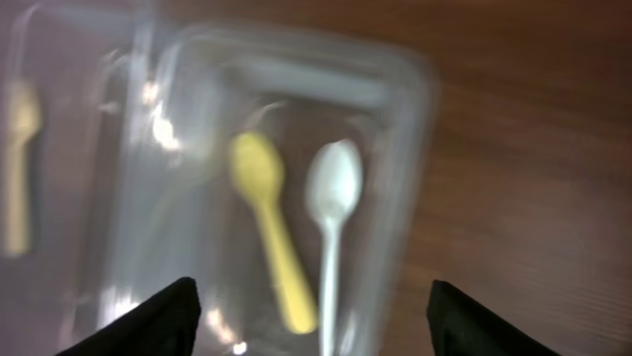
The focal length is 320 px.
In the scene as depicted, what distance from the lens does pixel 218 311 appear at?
0.872 ft

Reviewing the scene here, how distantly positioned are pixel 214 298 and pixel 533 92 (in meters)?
0.291

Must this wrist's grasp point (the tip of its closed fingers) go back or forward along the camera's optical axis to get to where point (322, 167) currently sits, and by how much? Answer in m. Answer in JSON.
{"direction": "forward", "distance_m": 0.152}

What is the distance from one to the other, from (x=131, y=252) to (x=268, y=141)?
0.511 feet

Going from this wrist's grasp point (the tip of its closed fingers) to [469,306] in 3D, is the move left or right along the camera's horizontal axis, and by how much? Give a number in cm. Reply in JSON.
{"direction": "right", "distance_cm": 3.7}

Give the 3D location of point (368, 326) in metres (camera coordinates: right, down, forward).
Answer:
(0.043, 0.116, 0.247)

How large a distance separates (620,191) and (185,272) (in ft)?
1.087

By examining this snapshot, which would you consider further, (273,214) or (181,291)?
(273,214)

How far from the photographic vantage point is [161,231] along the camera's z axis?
0.893ft

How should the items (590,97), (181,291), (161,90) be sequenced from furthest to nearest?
1. (161,90)
2. (590,97)
3. (181,291)

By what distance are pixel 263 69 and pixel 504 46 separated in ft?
0.588

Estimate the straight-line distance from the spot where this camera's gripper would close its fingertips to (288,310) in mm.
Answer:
166

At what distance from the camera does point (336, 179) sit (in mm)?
241

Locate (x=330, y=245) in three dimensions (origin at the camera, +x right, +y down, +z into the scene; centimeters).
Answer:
(1.3, 5.3, 24.6)

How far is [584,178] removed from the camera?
0.726 ft

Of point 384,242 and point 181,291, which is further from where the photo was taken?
point 384,242

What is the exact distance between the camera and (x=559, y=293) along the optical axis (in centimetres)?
22.5

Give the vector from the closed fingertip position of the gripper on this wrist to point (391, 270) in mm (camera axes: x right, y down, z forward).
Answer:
(60, 36, 148)

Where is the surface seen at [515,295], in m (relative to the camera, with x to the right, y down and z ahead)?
(0.147, 0.086, 0.230)

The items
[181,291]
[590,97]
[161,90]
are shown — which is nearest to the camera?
[181,291]

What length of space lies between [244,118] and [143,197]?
0.112 metres

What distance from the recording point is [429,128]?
237 mm

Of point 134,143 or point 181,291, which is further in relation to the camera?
point 134,143

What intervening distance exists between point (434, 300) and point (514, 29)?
223mm

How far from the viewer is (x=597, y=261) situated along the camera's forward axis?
221 millimetres

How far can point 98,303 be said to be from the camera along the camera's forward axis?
0.284m

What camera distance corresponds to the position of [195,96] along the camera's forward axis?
265 mm
